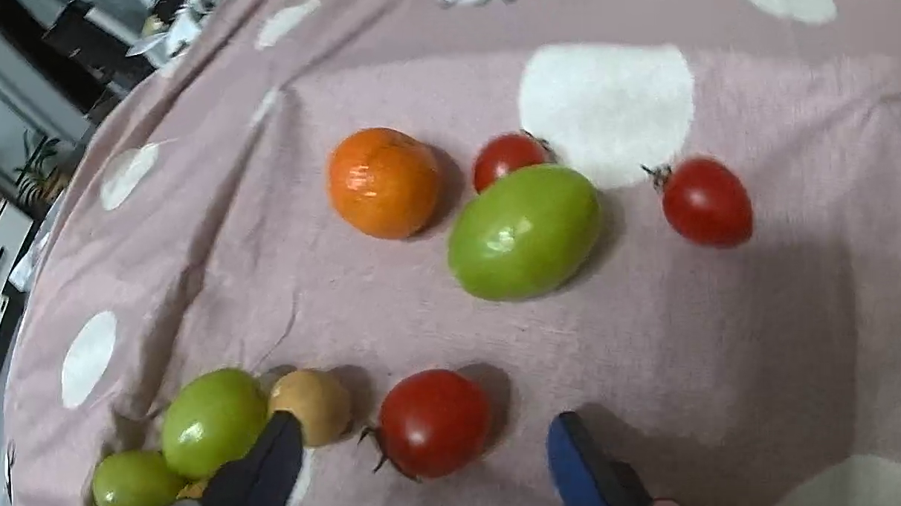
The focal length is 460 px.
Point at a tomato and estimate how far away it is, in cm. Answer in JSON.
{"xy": [434, 423], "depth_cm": 11.6}
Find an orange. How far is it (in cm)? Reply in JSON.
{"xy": [383, 181], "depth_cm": 15.0}
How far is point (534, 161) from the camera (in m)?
0.14
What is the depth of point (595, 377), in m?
0.12
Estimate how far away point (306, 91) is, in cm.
20.7
